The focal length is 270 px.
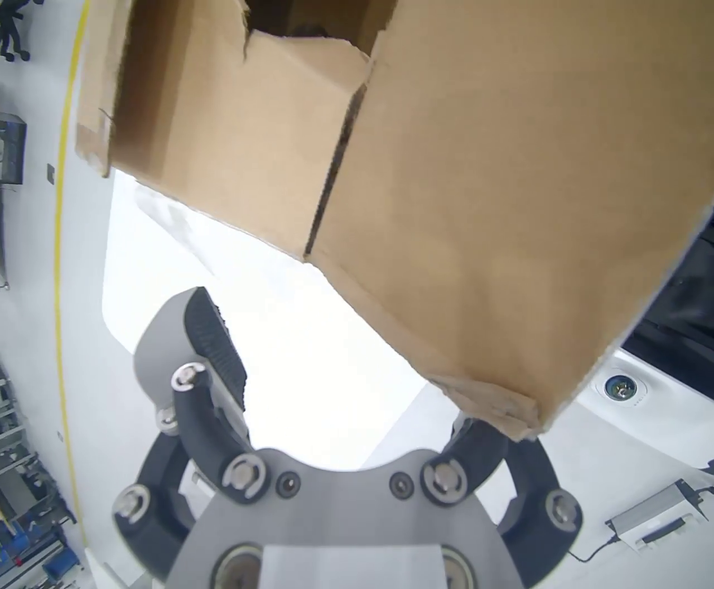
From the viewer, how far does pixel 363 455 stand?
14.25 inches

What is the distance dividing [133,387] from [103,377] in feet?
1.271

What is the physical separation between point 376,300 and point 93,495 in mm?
4091

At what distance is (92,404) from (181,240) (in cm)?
255.2

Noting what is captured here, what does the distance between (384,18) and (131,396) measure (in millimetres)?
2290

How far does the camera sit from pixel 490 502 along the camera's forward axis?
907 millimetres

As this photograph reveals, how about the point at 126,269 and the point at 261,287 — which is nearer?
the point at 261,287

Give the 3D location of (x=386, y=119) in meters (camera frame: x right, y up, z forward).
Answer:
(0.016, 0.072, 0.106)

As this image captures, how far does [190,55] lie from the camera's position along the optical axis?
0.140 m

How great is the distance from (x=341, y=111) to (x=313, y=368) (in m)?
0.305

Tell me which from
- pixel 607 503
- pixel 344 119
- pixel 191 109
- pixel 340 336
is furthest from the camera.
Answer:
pixel 607 503

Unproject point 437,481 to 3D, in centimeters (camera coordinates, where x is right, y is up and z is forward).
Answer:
(2.0, -4.2, 5.9)

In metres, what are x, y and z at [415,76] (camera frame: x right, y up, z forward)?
(0.025, 0.082, 0.096)

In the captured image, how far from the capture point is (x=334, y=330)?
0.336 meters

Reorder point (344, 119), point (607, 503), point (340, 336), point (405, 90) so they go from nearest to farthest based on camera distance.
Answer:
point (405, 90), point (344, 119), point (340, 336), point (607, 503)

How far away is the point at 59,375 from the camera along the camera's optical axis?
2158 millimetres

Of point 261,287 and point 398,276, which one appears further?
point 261,287

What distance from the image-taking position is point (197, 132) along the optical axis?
152 millimetres

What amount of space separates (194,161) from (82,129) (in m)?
0.110

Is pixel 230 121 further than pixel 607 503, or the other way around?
pixel 607 503

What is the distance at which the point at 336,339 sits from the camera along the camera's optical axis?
33.8cm

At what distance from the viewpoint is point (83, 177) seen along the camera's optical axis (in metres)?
1.454

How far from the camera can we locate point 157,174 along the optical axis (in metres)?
0.171
